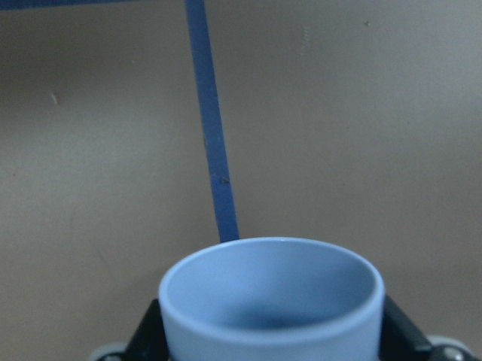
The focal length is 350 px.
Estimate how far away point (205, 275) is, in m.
0.166
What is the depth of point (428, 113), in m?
0.194
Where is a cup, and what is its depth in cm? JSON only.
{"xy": [272, 298], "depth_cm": 16.3}
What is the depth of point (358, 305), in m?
0.161
